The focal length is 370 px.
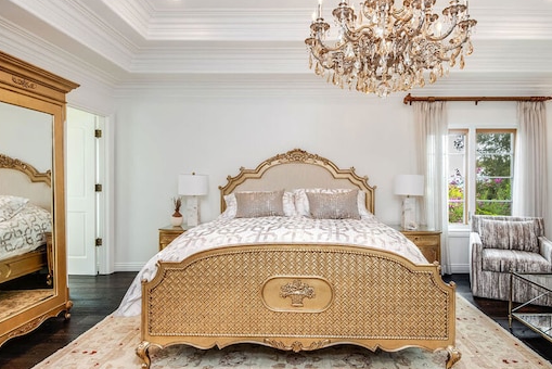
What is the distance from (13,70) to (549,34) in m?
4.94

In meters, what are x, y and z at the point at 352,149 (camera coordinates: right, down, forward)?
(1.01, -0.46, 4.77)

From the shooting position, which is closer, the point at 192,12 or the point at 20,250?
the point at 20,250

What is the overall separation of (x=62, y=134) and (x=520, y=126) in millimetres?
5124

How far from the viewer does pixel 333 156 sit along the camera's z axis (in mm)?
4767

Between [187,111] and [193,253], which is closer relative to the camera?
[193,253]

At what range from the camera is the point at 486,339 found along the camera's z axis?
2.78 metres

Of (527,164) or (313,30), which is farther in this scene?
(527,164)

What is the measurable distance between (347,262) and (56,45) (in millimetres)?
3316

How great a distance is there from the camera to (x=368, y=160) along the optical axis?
15.6 feet

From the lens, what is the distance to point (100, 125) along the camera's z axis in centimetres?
471

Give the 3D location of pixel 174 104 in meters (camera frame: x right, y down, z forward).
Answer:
(-1.35, -1.06, 4.89)

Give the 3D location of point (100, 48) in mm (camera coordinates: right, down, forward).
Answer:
(-1763, -1371, 3724)

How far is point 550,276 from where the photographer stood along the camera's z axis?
2972mm

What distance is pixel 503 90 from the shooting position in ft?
15.0

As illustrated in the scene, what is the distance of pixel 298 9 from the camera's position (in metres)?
3.77

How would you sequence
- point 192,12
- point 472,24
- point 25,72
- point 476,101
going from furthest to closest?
point 476,101
point 192,12
point 25,72
point 472,24

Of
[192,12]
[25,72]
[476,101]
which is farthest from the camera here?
[476,101]

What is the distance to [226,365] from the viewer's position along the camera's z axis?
245 centimetres

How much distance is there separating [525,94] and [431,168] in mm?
1559

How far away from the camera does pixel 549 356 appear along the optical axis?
2.51 m

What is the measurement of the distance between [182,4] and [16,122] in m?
1.96

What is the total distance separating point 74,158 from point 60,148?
1.77 metres
